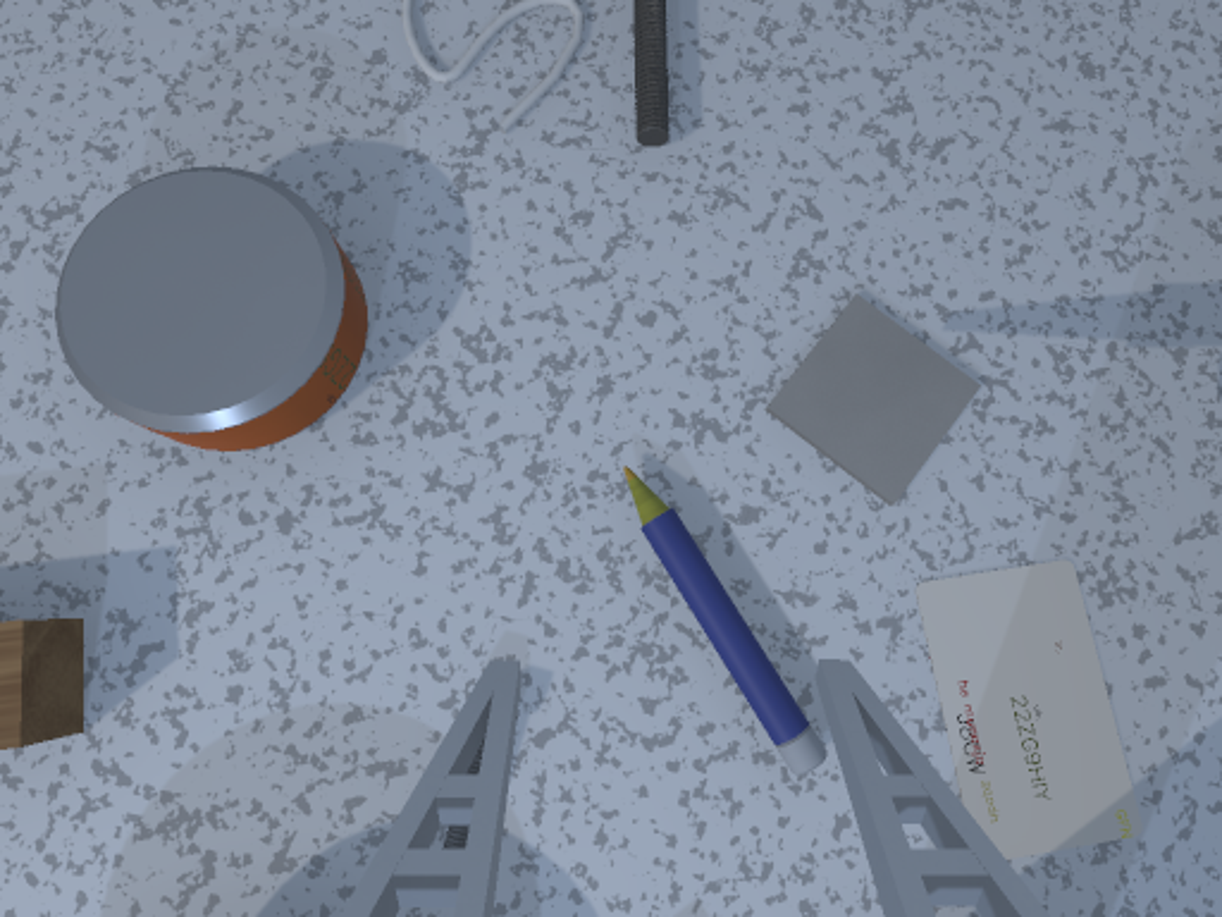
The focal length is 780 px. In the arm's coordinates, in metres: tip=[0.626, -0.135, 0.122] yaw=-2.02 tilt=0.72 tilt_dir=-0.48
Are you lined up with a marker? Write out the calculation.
Marker: at (726, 631)
Going straight down, the gripper lands at: (629, 642)
Gap right in the image ≈ 0.028 m
Gap up in the image ≈ 0.004 m
Image right, in the arm's axes = (cos(yaw), sin(yaw)) = (cos(-2.02), sin(-2.02)) = (-0.434, -0.901)
Image up, in the arm's axes = (-sin(yaw), cos(yaw)) = (0.901, -0.434)
Move = gap right * image right + gap up * image up = 0.028 * (-0.434, -0.901) + 0.004 * (0.901, -0.434) = (-0.009, -0.027) m
Target = tip + move = (0.626, -0.135) + (-0.009, -0.027) = (0.617, -0.162) m
Distance to move = sqrt((-0.009)^2 + (-0.027)^2) = 0.028 m
Lined up (within 0.02 m)? 0.028 >= 0.02, so no
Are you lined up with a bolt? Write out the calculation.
Bolt: at (650, 72)
Going straight down, the gripper lands at: (629, 642)
Gap right in the image ≈ 0.007 m
Gap up in the image ≈ 0.194 m
Image right, in the arm's axes = (cos(yaw), sin(yaw)) = (cos(-2.02), sin(-2.02)) = (-0.434, -0.901)
Image up, in the arm's axes = (-sin(yaw), cos(yaw)) = (0.901, -0.434)
Move = gap right * image right + gap up * image up = 0.007 * (-0.434, -0.901) + 0.194 * (0.901, -0.434) = (0.172, -0.091) m
Target = tip + move = (0.626, -0.135) + (0.172, -0.091) = (0.798, -0.226) m
Distance to move = sqrt(0.172^2 + (-0.091)^2) = 0.195 m
Lined up (within 0.02 m)? 0.195 >= 0.02, so no
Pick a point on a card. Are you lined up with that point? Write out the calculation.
Card: at (1027, 710)
Going straight down, the gripper lands at: (629, 642)
Gap right in the image ≈ 0.126 m
Gap up in the image ≈ -0.021 m
Image right, in the arm's axes = (cos(yaw), sin(yaw)) = (cos(-2.02), sin(-2.02)) = (-0.434, -0.901)
Image up, in the arm's axes = (-sin(yaw), cos(yaw)) = (0.901, -0.434)
Move = gap right * image right + gap up * image up = 0.126 * (-0.434, -0.901) + (-0.021) * (0.901, -0.434) = (-0.074, -0.104) m
Target = tip + move = (0.626, -0.135) + (-0.074, -0.104) = (0.552, -0.239) m
Distance to move = sqrt((-0.074)^2 + (-0.104)^2) = 0.128 m
Lined up (within 0.02 m)? 0.128 >= 0.02, so no
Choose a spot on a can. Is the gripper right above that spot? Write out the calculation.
Can: at (211, 309)
Going straight down, the gripper lands at: (629, 642)
Gap right in the image ≈ -0.125 m
Gap up in the image ≈ 0.098 m
Image right, in the arm's axes = (cos(yaw), sin(yaw)) = (cos(-2.02), sin(-2.02)) = (-0.434, -0.901)
Image up, in the arm's axes = (-sin(yaw), cos(yaw)) = (0.901, -0.434)
Move = gap right * image right + gap up * image up = -0.125 * (-0.434, -0.901) + 0.098 * (0.901, -0.434) = (0.143, 0.070) m
Target = tip + move = (0.626, -0.135) + (0.143, 0.070) = (0.769, -0.065) m
Distance to move = sqrt(0.143^2 + 0.070^2) = 0.159 m
Lined up (within 0.02 m)? 0.159 >= 0.02, so no
